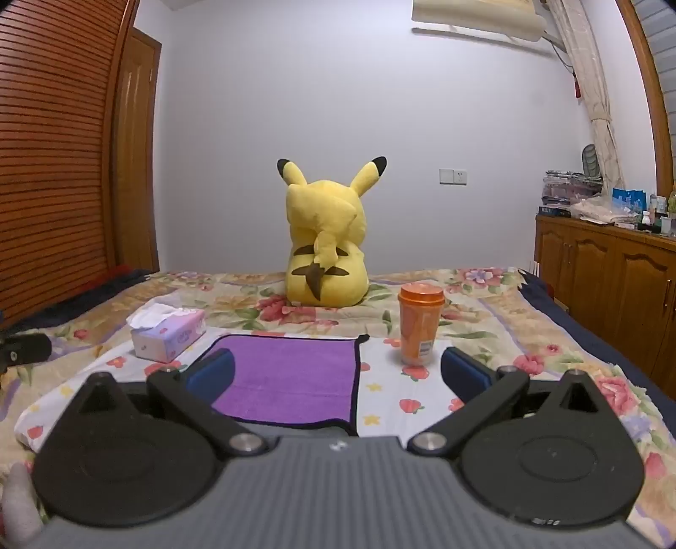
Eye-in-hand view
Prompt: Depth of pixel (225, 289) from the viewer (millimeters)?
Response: 1019 mm

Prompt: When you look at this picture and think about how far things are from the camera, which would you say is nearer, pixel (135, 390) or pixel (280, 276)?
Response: Pixel (135, 390)

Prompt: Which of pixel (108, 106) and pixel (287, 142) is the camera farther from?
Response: Pixel (287, 142)

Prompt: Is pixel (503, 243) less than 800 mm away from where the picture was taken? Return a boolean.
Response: False

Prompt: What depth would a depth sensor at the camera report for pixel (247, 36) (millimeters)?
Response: 1533 mm

